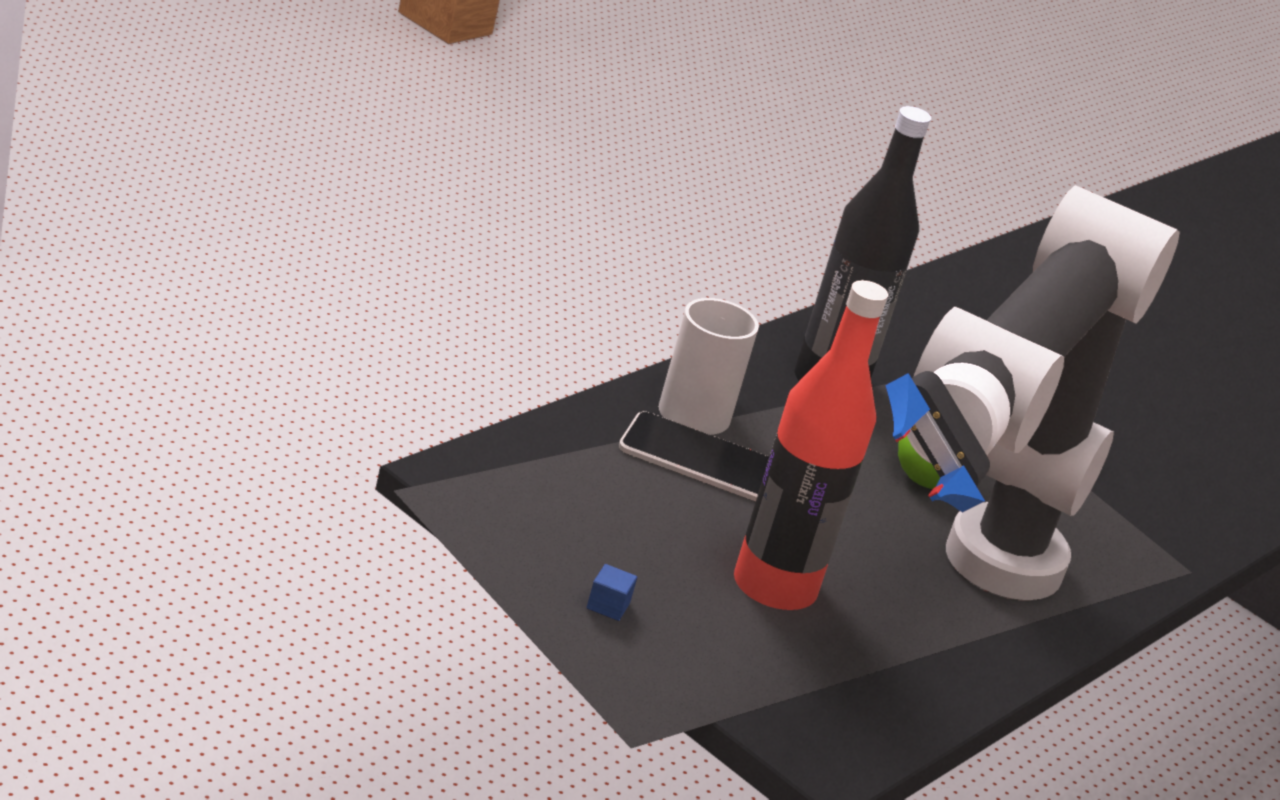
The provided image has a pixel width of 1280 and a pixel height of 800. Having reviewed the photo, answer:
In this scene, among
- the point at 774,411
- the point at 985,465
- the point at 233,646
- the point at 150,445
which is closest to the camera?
the point at 985,465

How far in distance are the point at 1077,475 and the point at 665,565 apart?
0.367 metres

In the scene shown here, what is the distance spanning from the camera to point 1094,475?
7.181 feet

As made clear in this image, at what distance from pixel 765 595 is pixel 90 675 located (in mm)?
994

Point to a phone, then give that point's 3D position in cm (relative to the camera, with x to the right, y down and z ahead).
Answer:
(695, 454), at (5.2, 5.1, 227.6)

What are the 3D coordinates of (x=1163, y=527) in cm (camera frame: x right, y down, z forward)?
(50.7, 12.4, 237.4)

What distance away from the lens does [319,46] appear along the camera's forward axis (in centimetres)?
428.8

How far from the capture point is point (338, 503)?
3157 mm

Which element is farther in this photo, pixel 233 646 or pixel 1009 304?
pixel 233 646

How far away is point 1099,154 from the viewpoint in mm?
4673

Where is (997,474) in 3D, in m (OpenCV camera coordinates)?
(0.318, 0.066, 2.177)

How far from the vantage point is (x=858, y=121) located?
4546mm

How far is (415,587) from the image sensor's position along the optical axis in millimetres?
3045

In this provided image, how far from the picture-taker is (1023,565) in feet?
7.200

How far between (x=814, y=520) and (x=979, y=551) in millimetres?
209

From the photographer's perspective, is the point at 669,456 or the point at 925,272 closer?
the point at 669,456

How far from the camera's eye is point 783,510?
2.066 meters

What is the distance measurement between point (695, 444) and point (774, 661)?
0.306m

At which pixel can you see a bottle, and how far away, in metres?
(871,243), 2.345 metres
